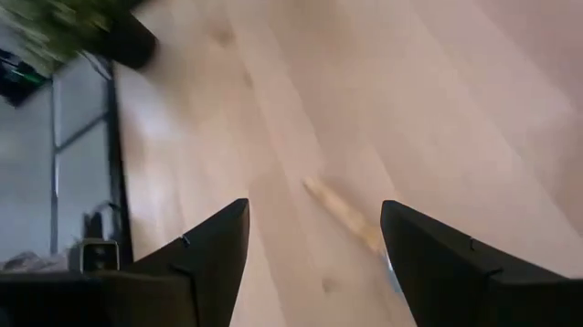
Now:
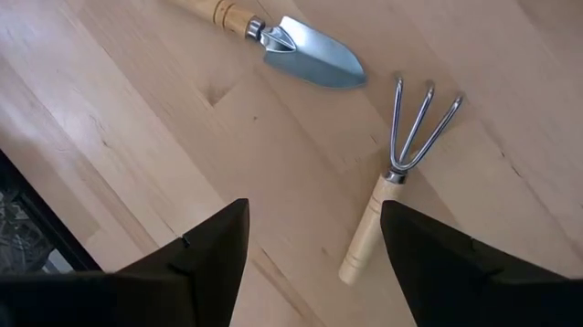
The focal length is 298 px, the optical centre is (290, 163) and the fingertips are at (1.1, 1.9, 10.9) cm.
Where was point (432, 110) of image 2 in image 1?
out of view
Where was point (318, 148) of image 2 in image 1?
out of view
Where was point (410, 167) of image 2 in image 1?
out of view
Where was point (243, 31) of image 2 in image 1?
[378, 253]
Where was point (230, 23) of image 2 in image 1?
[368, 240]
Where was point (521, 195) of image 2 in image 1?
out of view
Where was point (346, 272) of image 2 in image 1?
out of view
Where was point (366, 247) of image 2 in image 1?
out of view
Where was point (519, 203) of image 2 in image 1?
out of view
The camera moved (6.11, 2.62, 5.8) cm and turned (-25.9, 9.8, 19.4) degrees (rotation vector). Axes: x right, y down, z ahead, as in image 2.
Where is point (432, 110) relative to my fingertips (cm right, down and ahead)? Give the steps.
Match in image 1: out of view, so can't triangulate
Depth by eye ≈ 18.5 cm
Right of the camera = (x − centre x) × depth / focal length = (432 − 290) × 18.5 / 298 = 8.8 cm
Down from the camera = (y − centre y) × depth / focal length = (110 − 163) × 18.5 / 298 = -3.3 cm
From the fingertips = (right, down, depth) − fingertips = (8.8, -3.3, 18.5) − (1.1, 1.9, 10.9) = (7.7, -5.2, 7.6) cm
Between the fingers? no
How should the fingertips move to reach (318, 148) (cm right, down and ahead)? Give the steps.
Match in image 1: out of view, so can't triangulate
Depth by eye ≈ 21.2 cm
Right of the camera = (x − centre x) × depth / focal length = (318 − 290) × 21.2 / 298 = 2.0 cm
Down from the camera = (y − centre y) × depth / focal length = (148 − 163) × 21.2 / 298 = -1.1 cm
From the fingertips = (right, down, depth) − fingertips = (2.0, -1.1, 21.2) − (1.1, 1.9, 10.9) = (0.9, -3.0, 10.3) cm
Between the fingers? no
